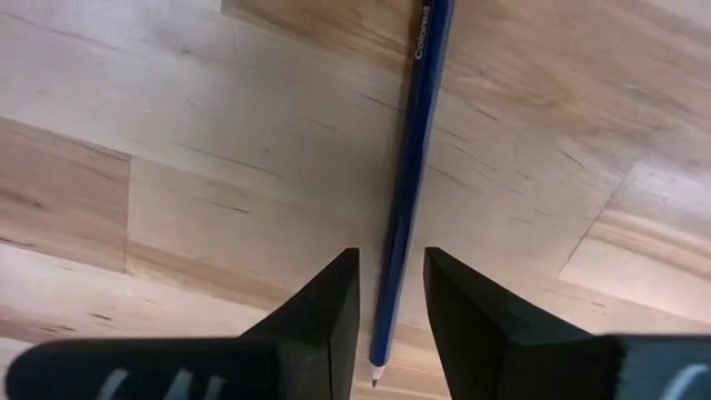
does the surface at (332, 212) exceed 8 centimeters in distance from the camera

Yes.

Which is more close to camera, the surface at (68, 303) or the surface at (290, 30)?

The surface at (290, 30).

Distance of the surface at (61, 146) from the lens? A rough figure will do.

10 centimeters.

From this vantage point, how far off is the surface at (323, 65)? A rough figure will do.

9 centimeters.

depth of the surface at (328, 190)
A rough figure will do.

11 centimeters.

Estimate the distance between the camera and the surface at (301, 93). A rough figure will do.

10 centimeters.

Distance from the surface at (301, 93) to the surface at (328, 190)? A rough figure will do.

3 centimeters.

